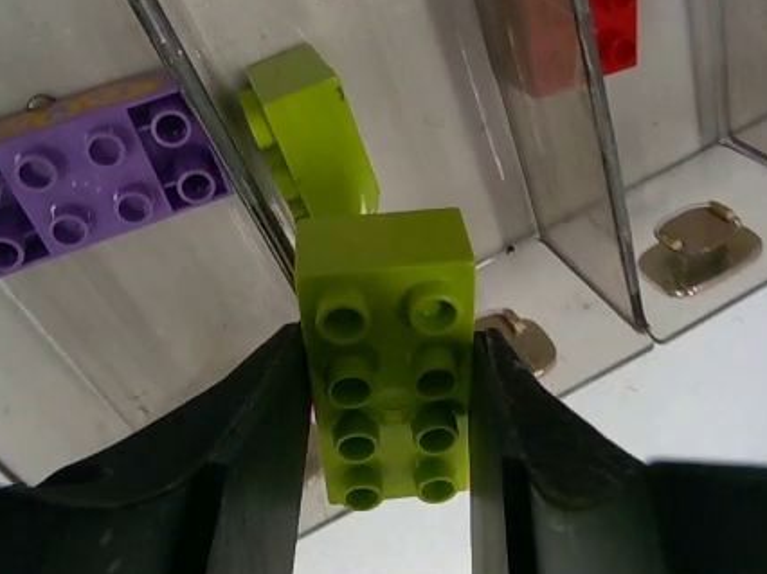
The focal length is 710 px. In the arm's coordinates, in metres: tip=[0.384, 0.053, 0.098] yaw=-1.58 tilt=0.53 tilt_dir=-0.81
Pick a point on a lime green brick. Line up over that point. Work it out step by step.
Lime green brick: pixel (386, 295)
Where the gripper would land: (382, 342)
Gap right in the picture ≈ -0.004 m
Gap up in the picture ≈ 0.021 m
Picture right, in the arm's axes = (cos(yaw), sin(yaw)) = (cos(-1.58), sin(-1.58)) = (-0.009, -1.000)
Picture up, in the arm's axes = (-sin(yaw), cos(yaw)) = (1.000, -0.009)
Move = gap right × picture right + gap up × picture up = -0.004 × (-0.009, -1.000) + 0.021 × (1.000, -0.009) = (0.021, 0.004) m
New position = tip + move = (0.384, 0.053) + (0.021, 0.004) = (0.405, 0.057) m
Length of the move = √(0.021² + 0.004²) = 0.021 m
Already lined up (within 0.02 m)? 0.021 ≥ 0.02, so no
